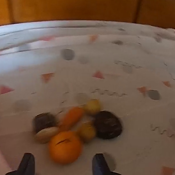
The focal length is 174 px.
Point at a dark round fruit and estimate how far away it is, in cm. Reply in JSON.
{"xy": [107, 124], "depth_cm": 24.2}
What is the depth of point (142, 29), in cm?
49.1
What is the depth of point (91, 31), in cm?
43.3
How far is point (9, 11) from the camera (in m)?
0.397
